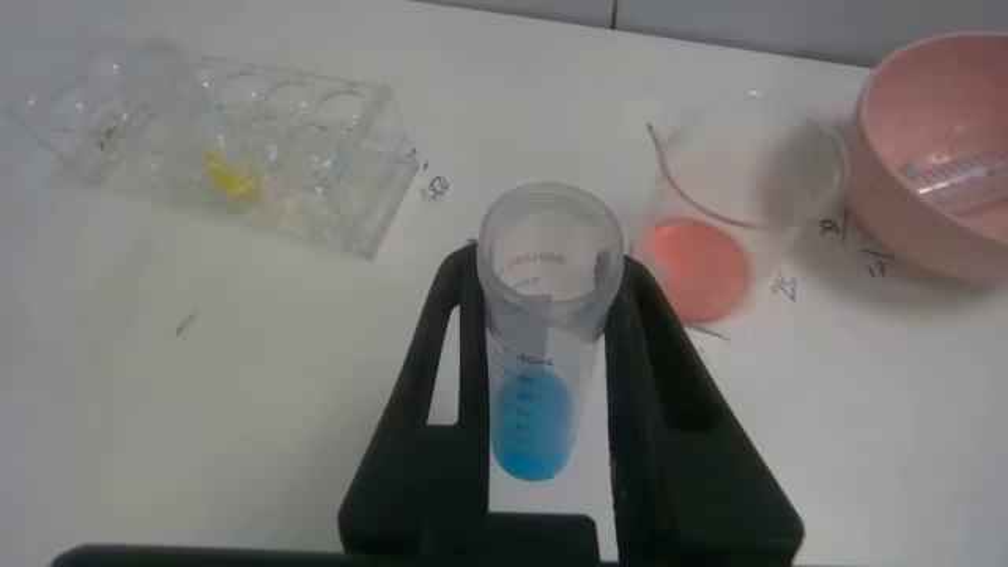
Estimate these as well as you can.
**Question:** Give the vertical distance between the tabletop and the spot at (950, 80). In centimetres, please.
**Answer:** 5.1 cm

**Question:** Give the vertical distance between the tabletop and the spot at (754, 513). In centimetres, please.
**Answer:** 20.8 cm

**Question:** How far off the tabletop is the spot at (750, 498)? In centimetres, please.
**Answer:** 20.7 cm

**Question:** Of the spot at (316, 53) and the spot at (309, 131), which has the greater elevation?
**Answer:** The spot at (309, 131)

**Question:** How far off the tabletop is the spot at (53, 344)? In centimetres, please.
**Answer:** 0.0 cm

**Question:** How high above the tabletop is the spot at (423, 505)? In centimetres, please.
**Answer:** 21.0 cm

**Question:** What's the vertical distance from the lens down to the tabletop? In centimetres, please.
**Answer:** 28.2 cm

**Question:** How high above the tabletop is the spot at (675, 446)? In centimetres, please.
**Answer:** 20.3 cm

